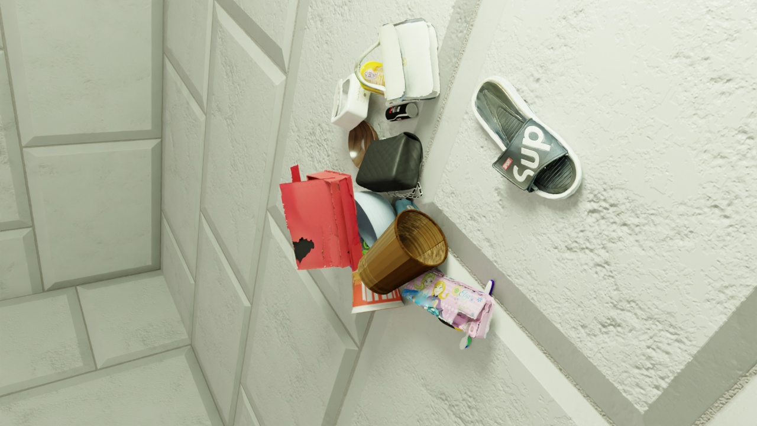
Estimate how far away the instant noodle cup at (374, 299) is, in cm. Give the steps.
Edges: (351, 304), (403, 304)
Real size ~ 12.4 cm
Size in pixels = 403 - 351 = 52 px
Focal length ~ 540 px
Depth = focal length * real size / size in pixels = 540 * 12.4 / 52 = 128.8 cm
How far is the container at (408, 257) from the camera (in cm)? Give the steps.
Edges: (358, 275), (441, 229)
Real size ~ 20.0 cm
Size in pixels = sqrt((441 - 358)**2 + (275 - 229)**2) = 95 px
Depth = focal length * real size / size in pixels = 540 * 20.0 / 95 = 113.7 cm
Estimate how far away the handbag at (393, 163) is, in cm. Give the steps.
Edges: (358, 167), (421, 167)
Real size ~ 13.6 cm
Size in pixels = 421 - 358 = 63 px
Depth = focal length * real size / size in pixels = 540 * 13.6 / 63 = 116.6 cm
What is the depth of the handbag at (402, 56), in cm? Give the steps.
Edges: (398, 23), (398, 104)
Real size ~ 16.1 cm
Size in pixels = 104 - 23 = 81 px
Depth = focal length * real size / size in pixels = 540 * 16.1 / 81 = 107.3 cm
